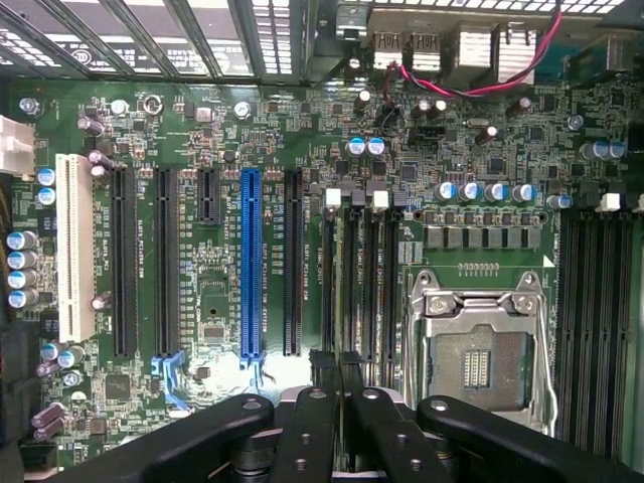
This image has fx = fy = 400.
- I'd like the distance from the camera to the point at 296,71. Answer in centimetres. Answer in JSON.
- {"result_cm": 17.8}
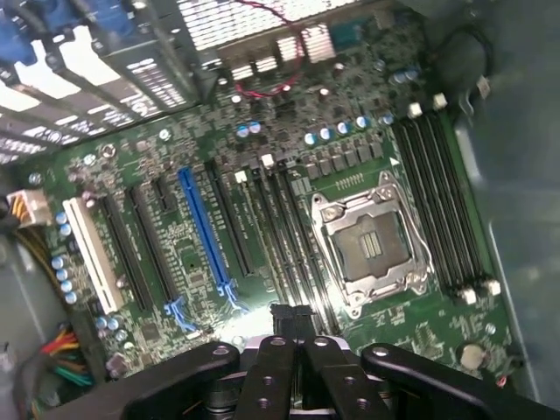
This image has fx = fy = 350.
- I'd like the distance from the camera to the point at 340,200. Answer in centimetres. Answer in JSON.
- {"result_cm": 26.1}
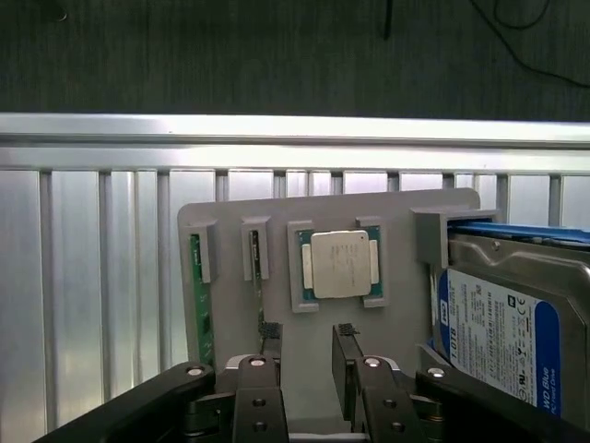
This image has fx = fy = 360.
- I'd like the distance from the camera to the point at 374,38. Answer in centimetres. Answer in JSON.
- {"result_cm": 110.0}
